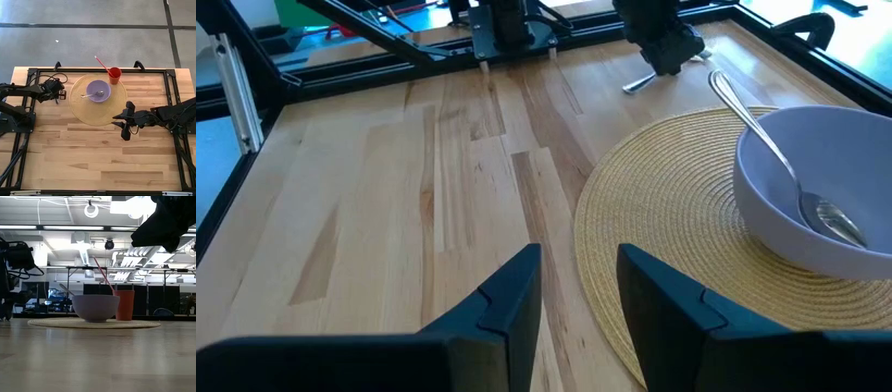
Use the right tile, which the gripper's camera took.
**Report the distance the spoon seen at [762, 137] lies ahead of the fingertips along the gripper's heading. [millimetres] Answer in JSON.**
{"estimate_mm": 178}

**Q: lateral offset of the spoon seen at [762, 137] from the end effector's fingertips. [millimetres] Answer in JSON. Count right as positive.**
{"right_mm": 154}

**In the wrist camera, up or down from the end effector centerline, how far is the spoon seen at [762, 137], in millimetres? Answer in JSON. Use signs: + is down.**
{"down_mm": -3}

